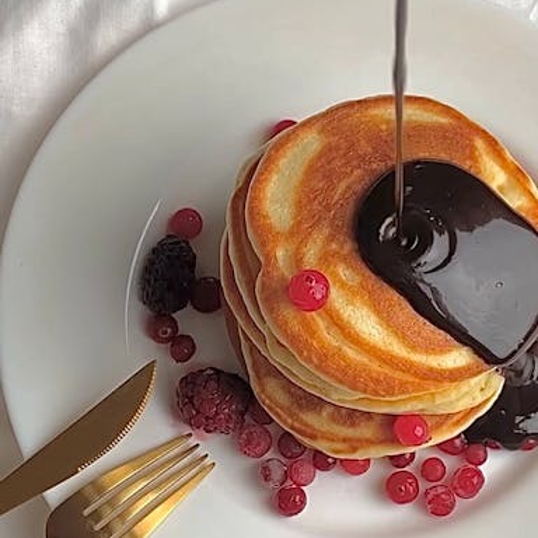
From where the picture was taken, point (x=442, y=279) is about 25.8 inches away.
In this image, the depth of the top pancake at (x=327, y=241) is roughly 26.2 inches.
The camera is separated from point (x=215, y=41) by 29.8 inches.
Along the camera's viewing axis, point (x=51, y=363) is 28.3 inches out.
Point (x=537, y=471) sits 28.6 inches from the camera.
